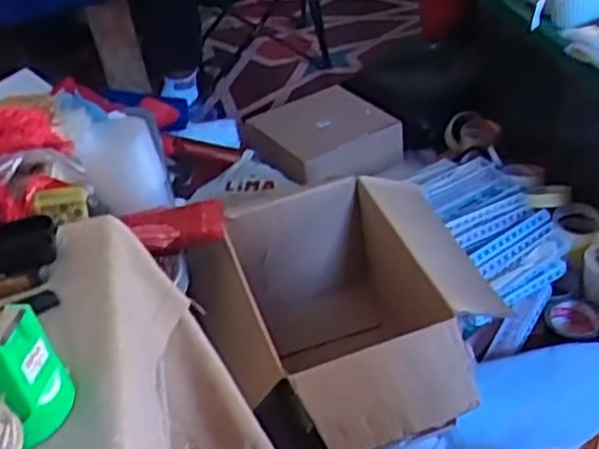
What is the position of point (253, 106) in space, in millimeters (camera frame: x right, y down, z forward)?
(-124, -320, 2044)

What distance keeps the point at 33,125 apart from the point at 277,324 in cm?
45.2

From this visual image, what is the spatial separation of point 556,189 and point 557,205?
0.110 ft

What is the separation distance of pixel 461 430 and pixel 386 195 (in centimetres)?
34.4

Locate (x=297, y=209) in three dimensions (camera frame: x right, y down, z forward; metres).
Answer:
(-0.004, -0.023, 1.106)

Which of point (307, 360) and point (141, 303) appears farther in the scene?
point (307, 360)

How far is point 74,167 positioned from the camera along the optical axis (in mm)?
1062

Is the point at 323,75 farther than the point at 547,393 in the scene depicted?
Yes

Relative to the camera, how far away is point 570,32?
1.102m

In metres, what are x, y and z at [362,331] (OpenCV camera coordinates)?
(0.097, 0.166, 1.158)

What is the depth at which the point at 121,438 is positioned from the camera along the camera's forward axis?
45.9 centimetres

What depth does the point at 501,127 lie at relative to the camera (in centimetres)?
151.3

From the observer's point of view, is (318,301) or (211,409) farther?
(318,301)

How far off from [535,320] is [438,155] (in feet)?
1.872

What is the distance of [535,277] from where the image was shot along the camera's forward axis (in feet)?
3.919

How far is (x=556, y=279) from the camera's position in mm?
1199

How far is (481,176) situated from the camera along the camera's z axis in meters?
1.390

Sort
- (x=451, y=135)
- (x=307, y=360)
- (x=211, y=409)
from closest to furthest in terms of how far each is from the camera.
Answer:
(x=211, y=409) → (x=307, y=360) → (x=451, y=135)

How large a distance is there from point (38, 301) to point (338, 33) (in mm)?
1701

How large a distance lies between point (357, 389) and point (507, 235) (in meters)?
0.525

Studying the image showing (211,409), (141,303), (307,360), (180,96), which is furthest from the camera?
(180,96)

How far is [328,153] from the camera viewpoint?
156.0cm

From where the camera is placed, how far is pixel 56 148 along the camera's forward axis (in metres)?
1.082
